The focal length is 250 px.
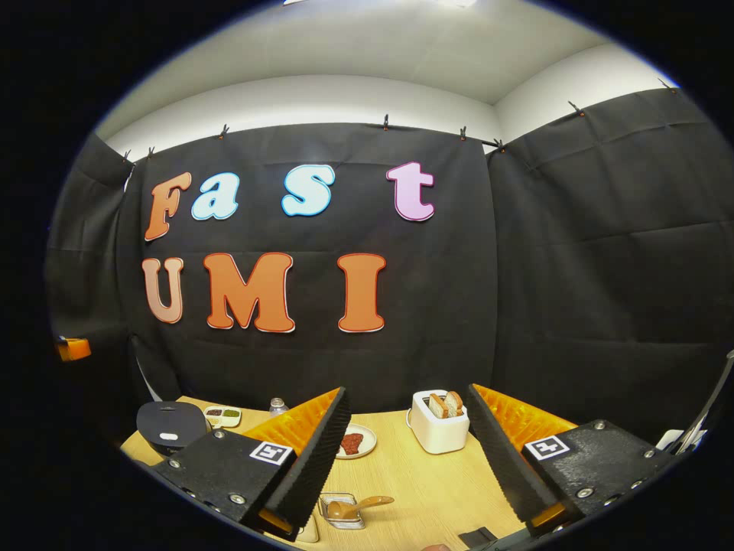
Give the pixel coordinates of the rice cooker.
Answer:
(168, 423)

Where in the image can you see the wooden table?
[417, 482]

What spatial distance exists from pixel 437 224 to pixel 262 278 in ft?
2.224

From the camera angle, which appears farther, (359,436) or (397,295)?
(397,295)

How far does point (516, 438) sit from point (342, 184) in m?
0.917

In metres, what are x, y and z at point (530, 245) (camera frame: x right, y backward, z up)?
(0.597, -0.751, 0.133)

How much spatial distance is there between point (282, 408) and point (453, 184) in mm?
1082

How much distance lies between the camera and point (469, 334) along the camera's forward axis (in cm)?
87.3

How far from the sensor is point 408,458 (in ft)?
1.589

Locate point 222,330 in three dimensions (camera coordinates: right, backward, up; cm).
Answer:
(-55.4, -78.6, -22.4)

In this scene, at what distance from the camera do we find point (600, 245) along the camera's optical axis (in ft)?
1.517

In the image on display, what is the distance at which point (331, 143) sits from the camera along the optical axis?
84.8 cm

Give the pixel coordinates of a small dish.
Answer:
(222, 415)

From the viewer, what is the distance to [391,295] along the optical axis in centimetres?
85.2

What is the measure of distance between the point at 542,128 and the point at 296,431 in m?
1.182

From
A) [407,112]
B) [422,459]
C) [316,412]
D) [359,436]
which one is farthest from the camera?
[407,112]

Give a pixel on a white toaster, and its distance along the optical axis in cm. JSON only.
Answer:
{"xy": [436, 425], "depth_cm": 47.4}

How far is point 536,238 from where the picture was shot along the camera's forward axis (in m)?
0.725

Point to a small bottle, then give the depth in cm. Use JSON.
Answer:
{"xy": [277, 404], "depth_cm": 57.0}

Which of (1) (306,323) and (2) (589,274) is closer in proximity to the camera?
(2) (589,274)

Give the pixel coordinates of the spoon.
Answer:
(359, 505)

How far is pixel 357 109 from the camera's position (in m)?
1.067

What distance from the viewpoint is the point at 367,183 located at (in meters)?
0.856
